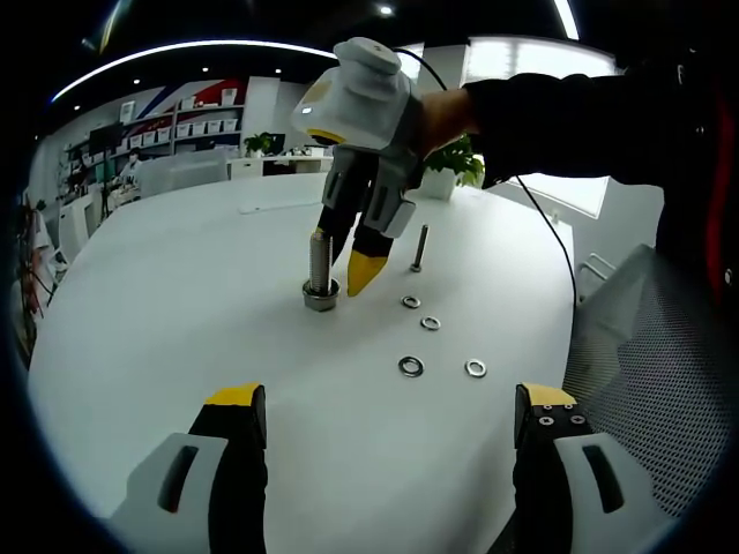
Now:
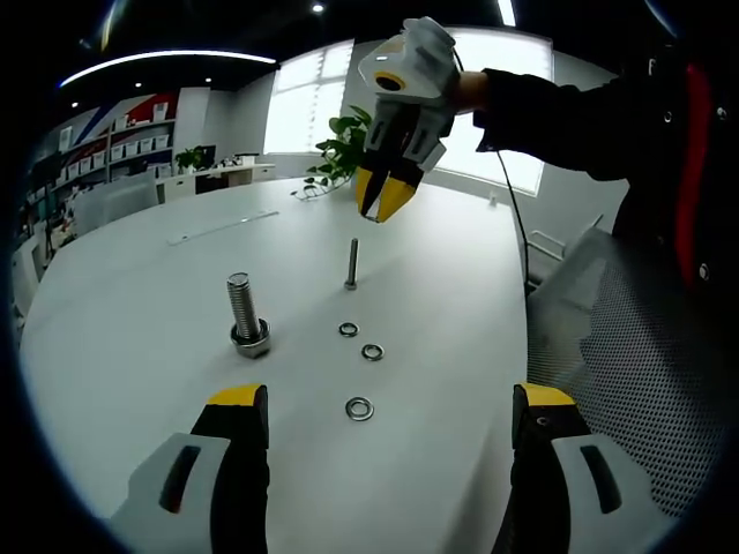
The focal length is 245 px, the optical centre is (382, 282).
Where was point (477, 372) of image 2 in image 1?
[520, 358]
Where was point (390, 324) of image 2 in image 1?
[448, 305]
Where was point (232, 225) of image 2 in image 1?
[304, 205]
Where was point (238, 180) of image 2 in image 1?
[306, 169]
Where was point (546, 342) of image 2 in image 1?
[587, 346]
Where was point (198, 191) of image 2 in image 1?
[265, 173]
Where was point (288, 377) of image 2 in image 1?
[349, 331]
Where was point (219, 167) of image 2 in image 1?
[288, 155]
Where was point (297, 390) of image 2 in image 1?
[356, 343]
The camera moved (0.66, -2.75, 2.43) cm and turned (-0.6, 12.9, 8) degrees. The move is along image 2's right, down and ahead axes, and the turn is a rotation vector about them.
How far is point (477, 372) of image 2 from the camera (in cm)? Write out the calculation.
In image 1: (520, 358)
Lens distortion: too large to triangulate
Estimated depth ≈ 20.1 cm
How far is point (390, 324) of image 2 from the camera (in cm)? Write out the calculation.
In image 1: (448, 305)
Lens distortion: small
Without the rotation = (448, 305) rotated by (0.6, -12.9, -8) degrees = (394, 296)
Parallax in y = 296 - 324 = -28 px
Pixels from centre = 296 - 282 = 14 px
Depth = (focal length × move down - pixels from centre × move ahead) / parallax = (245 × (-2.75) - 14 × 2.43) / (-28) = (-673.75 - 34.02) / (-28) = -707.77 / (-28) = 25.3 cm
